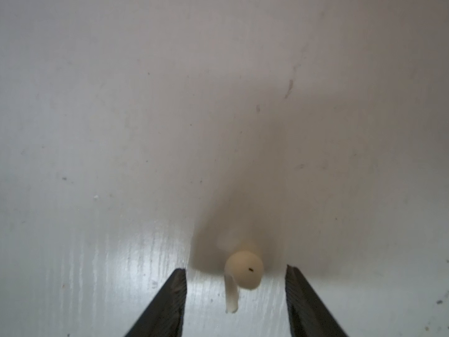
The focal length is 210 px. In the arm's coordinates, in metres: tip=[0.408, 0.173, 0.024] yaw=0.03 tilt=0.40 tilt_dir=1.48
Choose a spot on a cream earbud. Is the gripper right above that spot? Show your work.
Cream earbud: at (244, 266)
Spot straight below the gripper: (233, 272)
Error right in the picture ≈ 0.005 m
Error up in the picture ≈ 0.003 m
Picture right, in the arm's axes = (cos(yaw), sin(yaw)) = (cos(0.03), sin(0.03)) = (1.000, 0.030)
Picture up, in the arm's axes = (-sin(yaw), cos(yaw)) = (-0.030, 1.000)
Move = error right * picture right + error up * picture up = 0.005 * (1.000, 0.030) + 0.003 * (-0.030, 1.000) = (0.005, 0.003) m
Target = tip + move = (0.408, 0.173) + (0.005, 0.003) = (0.413, 0.176) m
Distance to move = sqrt(0.005^2 + 0.003^2) = 0.006 m
Lined up (within 0.02 m)? 0.006 < 0.02, so yes
